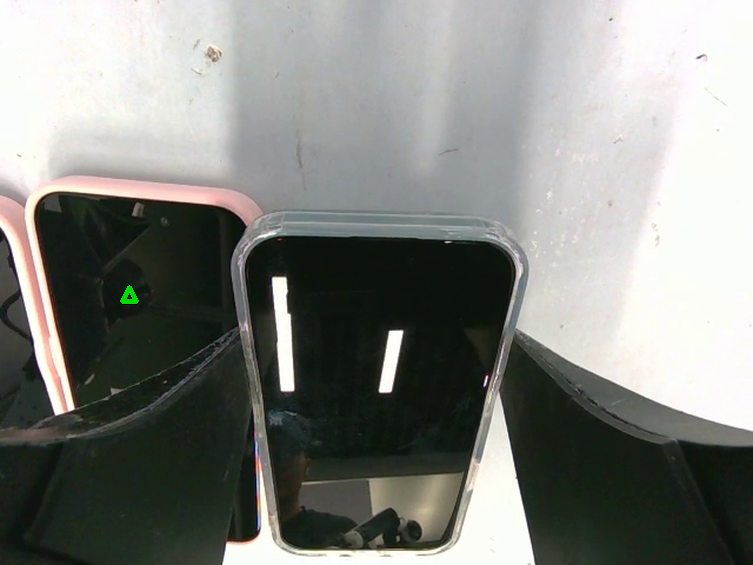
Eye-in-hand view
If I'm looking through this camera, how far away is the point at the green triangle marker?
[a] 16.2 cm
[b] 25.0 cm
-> a
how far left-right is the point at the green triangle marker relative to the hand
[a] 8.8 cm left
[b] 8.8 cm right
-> a
